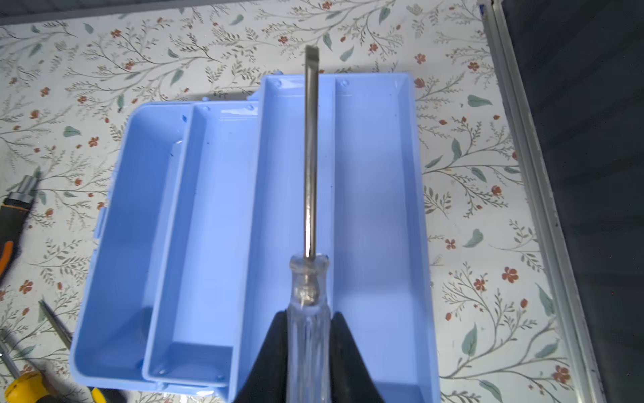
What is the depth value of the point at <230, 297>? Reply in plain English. About 0.203 metres.
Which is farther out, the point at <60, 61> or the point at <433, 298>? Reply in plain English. The point at <60, 61> is the more distant one.
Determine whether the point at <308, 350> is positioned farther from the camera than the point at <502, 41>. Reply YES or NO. NO
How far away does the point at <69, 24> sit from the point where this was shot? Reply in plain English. About 0.408 metres.
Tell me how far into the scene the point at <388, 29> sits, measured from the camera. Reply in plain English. Approximately 0.351 metres.
